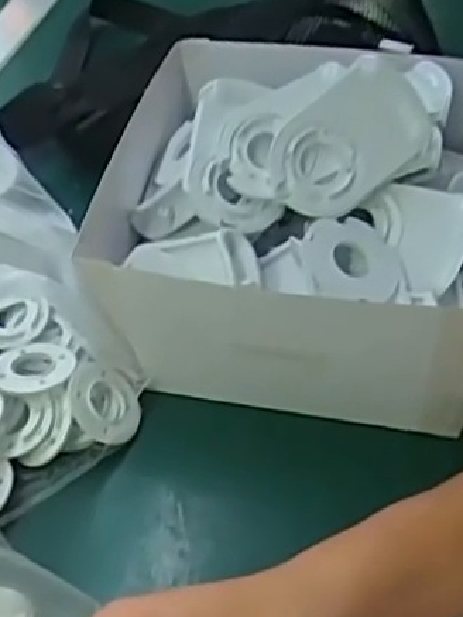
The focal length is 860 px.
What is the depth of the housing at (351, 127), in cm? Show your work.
Endpoints: (282, 200), (411, 85)
Actual size ≈ 8.9 cm
Size in pixels = √((411 − 282)² + (200 − 85)²) = 173 px
Distance from the camera = focal length × actual size / size in pixels = 860 × 8.9 / 173 = 44.2 cm
